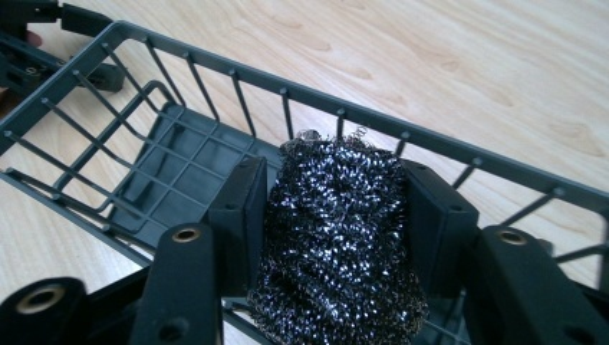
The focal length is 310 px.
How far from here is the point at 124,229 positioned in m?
0.196

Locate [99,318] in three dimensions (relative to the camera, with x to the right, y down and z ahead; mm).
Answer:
(-40, 29, 61)

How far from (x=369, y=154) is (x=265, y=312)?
55mm

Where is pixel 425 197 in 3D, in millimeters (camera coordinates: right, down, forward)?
(32, 7, 81)

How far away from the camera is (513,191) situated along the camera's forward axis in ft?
0.689

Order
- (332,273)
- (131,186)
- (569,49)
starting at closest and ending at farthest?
1. (332,273)
2. (131,186)
3. (569,49)

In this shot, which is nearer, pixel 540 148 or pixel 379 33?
pixel 540 148

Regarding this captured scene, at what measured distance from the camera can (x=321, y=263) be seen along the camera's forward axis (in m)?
0.086

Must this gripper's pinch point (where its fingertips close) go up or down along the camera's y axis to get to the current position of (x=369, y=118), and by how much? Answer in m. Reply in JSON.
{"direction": "up", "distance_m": 0.025}

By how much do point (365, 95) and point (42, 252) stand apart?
26.3cm

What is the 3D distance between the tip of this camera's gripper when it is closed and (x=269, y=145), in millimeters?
91

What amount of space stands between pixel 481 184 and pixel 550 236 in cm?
4.9

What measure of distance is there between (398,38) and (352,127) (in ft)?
0.352

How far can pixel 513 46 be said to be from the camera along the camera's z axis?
0.269 metres

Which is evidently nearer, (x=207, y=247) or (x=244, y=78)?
(x=207, y=247)

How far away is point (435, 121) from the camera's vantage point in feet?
0.788

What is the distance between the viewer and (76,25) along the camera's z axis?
11.34 inches

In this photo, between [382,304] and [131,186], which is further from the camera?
[131,186]

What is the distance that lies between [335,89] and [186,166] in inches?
5.41

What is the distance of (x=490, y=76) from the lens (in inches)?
10.07

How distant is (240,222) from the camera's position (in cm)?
7.3

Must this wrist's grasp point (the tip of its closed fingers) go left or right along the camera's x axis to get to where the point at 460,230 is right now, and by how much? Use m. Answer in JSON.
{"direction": "right", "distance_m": 0.028}

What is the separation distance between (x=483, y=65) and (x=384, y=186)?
23.2 centimetres

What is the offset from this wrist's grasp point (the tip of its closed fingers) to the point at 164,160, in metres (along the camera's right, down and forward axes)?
(-0.098, -0.014, 0.086)

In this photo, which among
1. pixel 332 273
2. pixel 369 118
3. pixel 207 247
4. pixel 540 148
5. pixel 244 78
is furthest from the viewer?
pixel 540 148

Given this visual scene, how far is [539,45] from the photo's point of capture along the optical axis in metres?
0.268

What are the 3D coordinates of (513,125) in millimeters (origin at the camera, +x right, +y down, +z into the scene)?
(158, -35, 233)
